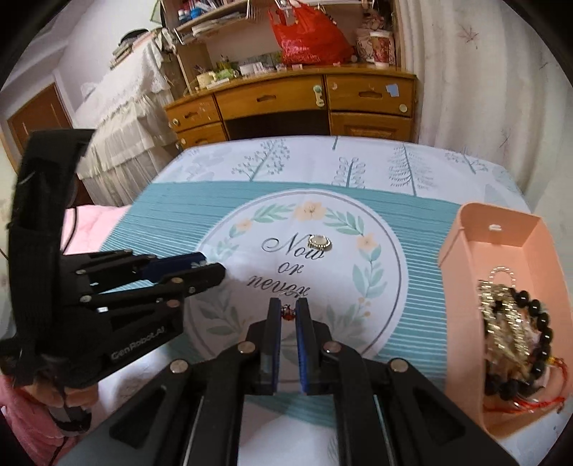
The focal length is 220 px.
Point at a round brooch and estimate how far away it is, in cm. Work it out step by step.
Pixel: (317, 241)
Edges: (308, 239), (331, 245)
Size in the image = √((331 - 308)² + (245 - 239)²) = 24 px
Real size ≈ 2.1 cm
Distance from the camera = focal length × real size / size in the image = 220 × 2.1 / 24 = 19.2 cm
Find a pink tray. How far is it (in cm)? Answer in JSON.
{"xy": [456, 259], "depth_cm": 12.3}
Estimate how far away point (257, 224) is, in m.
0.227
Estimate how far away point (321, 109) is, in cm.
73.6
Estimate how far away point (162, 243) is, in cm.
24.0
